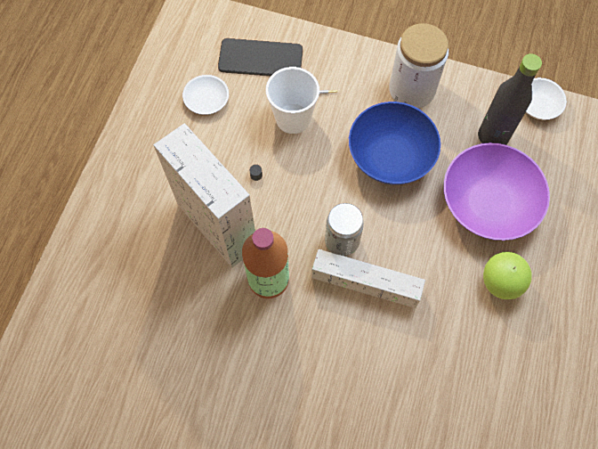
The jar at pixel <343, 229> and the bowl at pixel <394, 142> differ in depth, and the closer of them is the jar.
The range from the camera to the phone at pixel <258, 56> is 1.33 metres.
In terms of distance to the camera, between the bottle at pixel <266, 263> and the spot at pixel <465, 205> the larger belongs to the spot at pixel <465, 205>.
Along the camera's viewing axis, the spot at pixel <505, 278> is 1.10 metres out.
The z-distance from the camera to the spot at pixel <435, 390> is 1.10 metres.
